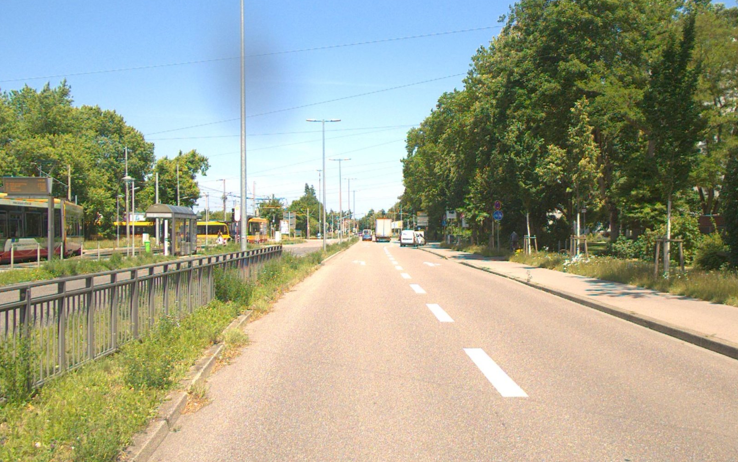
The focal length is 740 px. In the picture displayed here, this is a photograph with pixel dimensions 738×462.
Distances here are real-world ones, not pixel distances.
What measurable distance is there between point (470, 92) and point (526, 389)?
6074 centimetres

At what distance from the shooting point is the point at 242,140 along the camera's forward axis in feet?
67.1

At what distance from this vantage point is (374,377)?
25.7 feet

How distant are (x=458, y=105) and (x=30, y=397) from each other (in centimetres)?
6393

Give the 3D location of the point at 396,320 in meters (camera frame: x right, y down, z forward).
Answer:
(0.47, 1.48, 12.78)

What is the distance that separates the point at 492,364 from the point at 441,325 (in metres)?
3.43

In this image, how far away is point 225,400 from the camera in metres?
6.72

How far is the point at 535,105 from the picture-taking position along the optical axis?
37.9m

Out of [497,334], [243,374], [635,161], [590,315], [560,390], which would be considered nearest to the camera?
[560,390]

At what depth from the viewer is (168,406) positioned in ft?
19.9

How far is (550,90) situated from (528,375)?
30971 mm

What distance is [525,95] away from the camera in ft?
126

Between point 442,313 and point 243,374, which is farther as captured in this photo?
point 442,313

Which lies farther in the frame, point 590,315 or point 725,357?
point 590,315

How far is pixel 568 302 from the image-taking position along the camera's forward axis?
16.4 meters

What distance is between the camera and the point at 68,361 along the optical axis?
6887 millimetres

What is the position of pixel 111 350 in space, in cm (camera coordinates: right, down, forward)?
(-278, 122, 804)

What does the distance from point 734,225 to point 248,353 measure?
63.8 feet

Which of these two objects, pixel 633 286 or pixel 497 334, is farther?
pixel 633 286

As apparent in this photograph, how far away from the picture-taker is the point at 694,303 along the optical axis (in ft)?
48.3

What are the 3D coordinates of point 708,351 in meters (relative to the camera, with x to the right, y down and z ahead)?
(4.63, 1.56, 9.99)

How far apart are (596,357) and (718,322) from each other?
381 cm

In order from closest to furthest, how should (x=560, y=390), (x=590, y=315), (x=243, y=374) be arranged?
(x=560, y=390), (x=243, y=374), (x=590, y=315)
